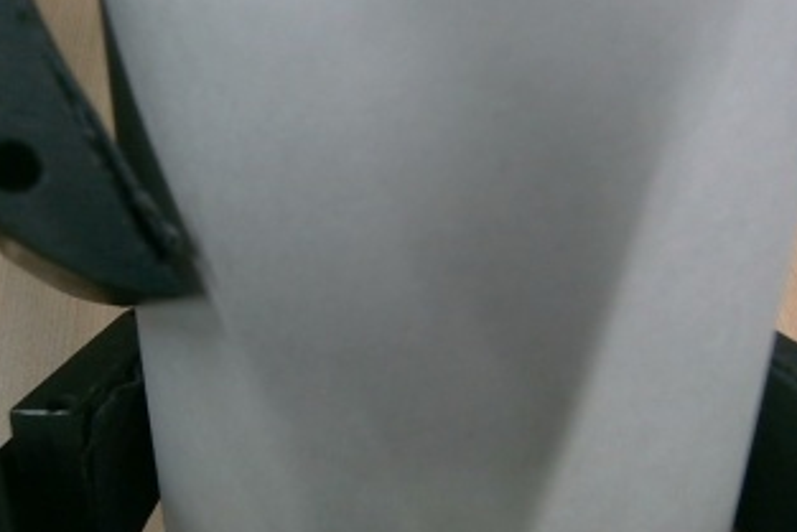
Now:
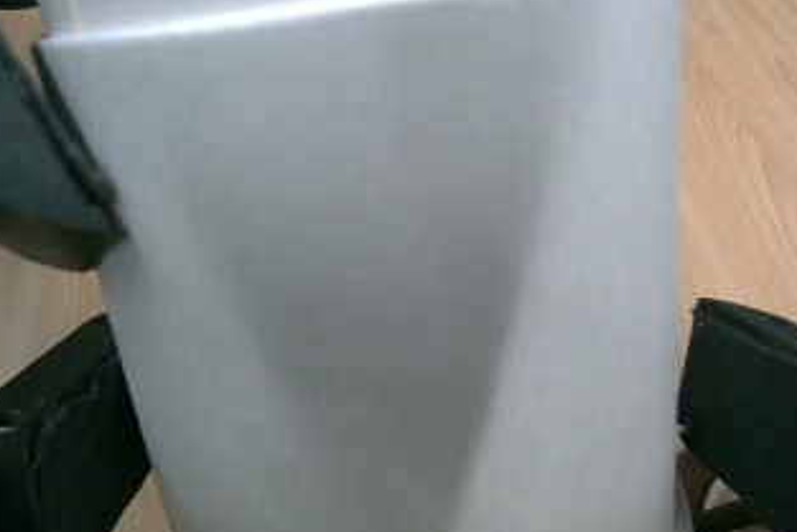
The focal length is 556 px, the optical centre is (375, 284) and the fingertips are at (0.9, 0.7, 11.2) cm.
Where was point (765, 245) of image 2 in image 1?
out of view
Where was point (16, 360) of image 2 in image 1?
[10, 350]
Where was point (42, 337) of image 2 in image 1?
[37, 327]
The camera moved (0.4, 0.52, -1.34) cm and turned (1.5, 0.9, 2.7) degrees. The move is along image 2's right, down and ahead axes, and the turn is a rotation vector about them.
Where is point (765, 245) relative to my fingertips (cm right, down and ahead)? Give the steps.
In image 1: out of view, so can't triangulate
Depth by eye ≈ 23.5 cm
Right of the camera = (x - centre x) * depth / focal length = (765 - 375) * 23.5 / 556 = 16.5 cm
Down from the camera = (y - centre y) * depth / focal length = (245 - 284) * 23.5 / 556 = -1.6 cm
From the fingertips = (right, down, depth) - fingertips = (16.5, -1.6, 23.5) - (0.9, 0.7, 11.2) = (15.6, -2.3, 12.3) cm
Between the fingers? no
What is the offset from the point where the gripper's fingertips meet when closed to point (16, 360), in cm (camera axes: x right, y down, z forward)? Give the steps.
In image 1: (10, 350)
Lens distortion: small
Corrected for the turn = (10, 350) rotated by (-1.5, -0.9, -2.7) degrees = (0, 383)
Parallax in y = 383 - 360 = 23 px
Pixels from centre = 383 - 284 = 99 px
Depth = (focal length * move down - pixels from centre * move ahead) / parallax = (556 * 0.52 - 99 * (-1.34)) / 23 = (289.12 - (-132.66)) / 23 = 421.78 / 23 = 18.3 cm
Right of the camera ≈ -12.0 cm
Down from the camera ≈ 2.5 cm
From the fingertips = (right, down, depth) - fingertips = (-12.0, 2.5, 18.3) - (0.9, 0.7, 11.2) = (-12.9, 1.8, 7.1) cm
Between the fingers? no
